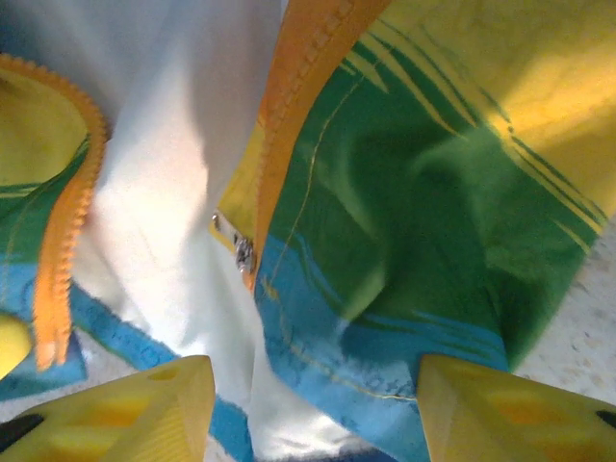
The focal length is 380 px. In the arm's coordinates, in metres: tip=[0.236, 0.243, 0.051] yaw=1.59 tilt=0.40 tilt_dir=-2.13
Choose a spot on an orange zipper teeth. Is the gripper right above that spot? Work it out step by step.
Orange zipper teeth: at (52, 284)
Where the gripper would land: (320, 365)
Offset right in the image ≈ -0.087 m
Offset up in the image ≈ 0.013 m
Image right, in the arm's axes = (cos(yaw), sin(yaw)) = (cos(1.59), sin(1.59)) = (-0.019, 1.000)
Image up, in the arm's axes = (-sin(yaw), cos(yaw)) = (-1.000, -0.019)
Move = offset right · image right + offset up · image up = -0.087 · (-0.019, 1.000) + 0.013 · (-1.000, -0.019) = (-0.011, -0.087) m
Goal = tip + move = (0.236, 0.243) + (-0.011, -0.087) = (0.225, 0.156) m
Distance to move = √((-0.011)² + (-0.087)²) = 0.088 m
Lined up (within 0.02 m)? 0.088 ≥ 0.02, so no
